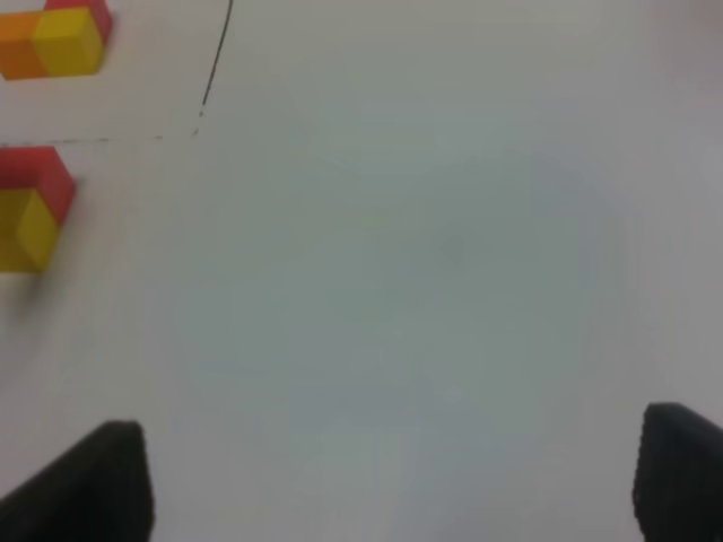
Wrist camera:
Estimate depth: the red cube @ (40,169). 44.6 cm
